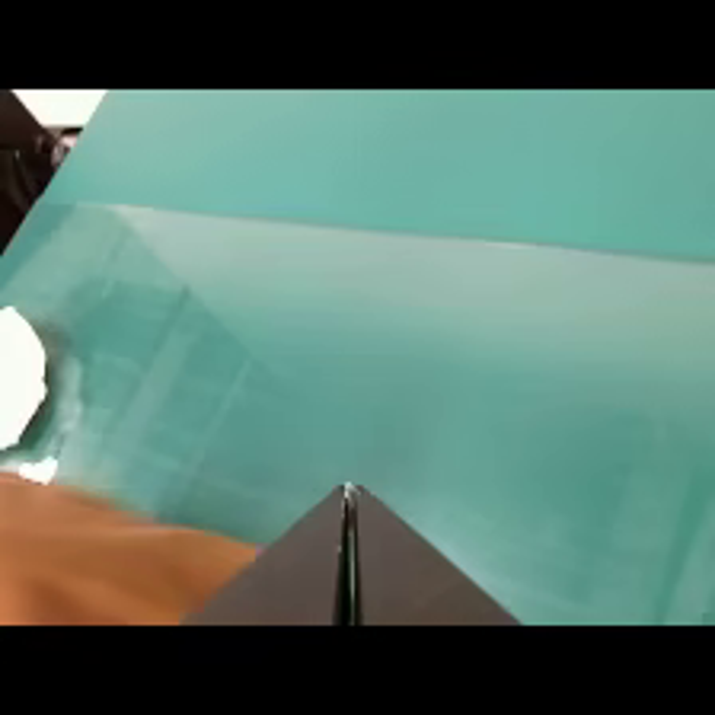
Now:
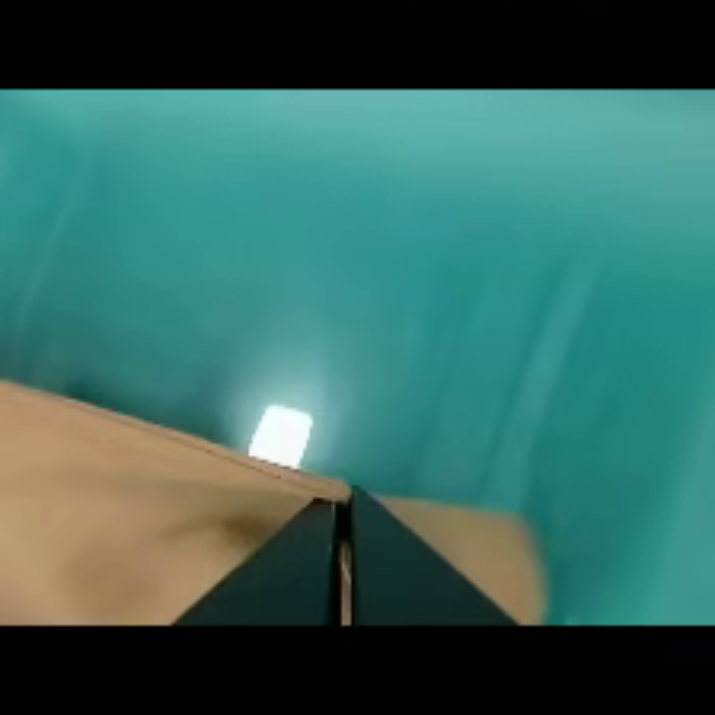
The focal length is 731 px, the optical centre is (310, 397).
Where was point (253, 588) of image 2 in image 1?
on the gripper
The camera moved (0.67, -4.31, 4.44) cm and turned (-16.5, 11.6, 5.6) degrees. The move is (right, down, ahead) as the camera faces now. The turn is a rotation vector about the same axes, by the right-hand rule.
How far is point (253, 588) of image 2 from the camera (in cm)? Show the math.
Same point in image 1: it moves with the camera, so can't triangulate
Estimated depth ~ 11.4 cm
